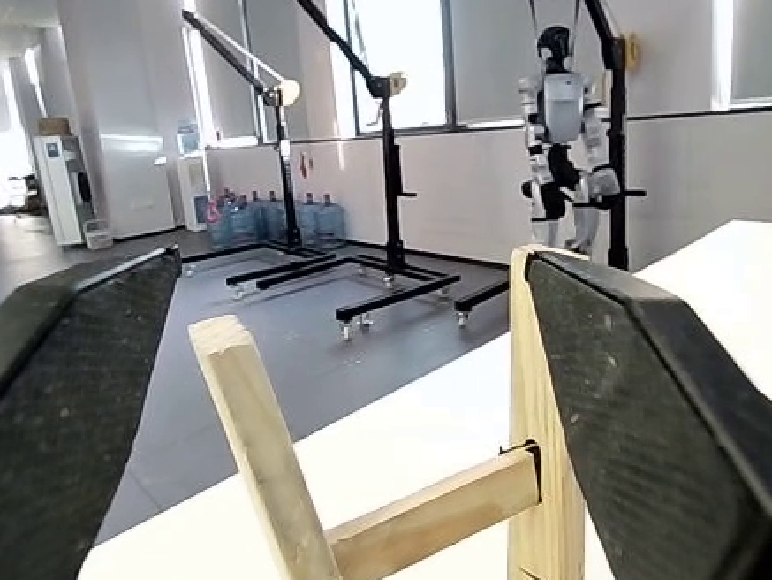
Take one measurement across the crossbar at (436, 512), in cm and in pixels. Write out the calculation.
Physical size ~ 2.3 cm
Endpoints: (426, 489), (452, 545)
Size in the image = sqrt((452 - 426)**2 + (545 - 489)**2) = 62 px
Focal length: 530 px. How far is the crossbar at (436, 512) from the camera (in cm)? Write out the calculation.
Depth = focal length * physical size / size in the image = 530 * 2.3 / 62 = 19.7 cm
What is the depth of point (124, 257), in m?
0.084
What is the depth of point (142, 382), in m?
0.092
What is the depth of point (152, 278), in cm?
9.1
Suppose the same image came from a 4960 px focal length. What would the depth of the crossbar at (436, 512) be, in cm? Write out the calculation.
Depth = focal length * physical size / size in the image = 4960 * 2.3 / 62 = 184.0 cm
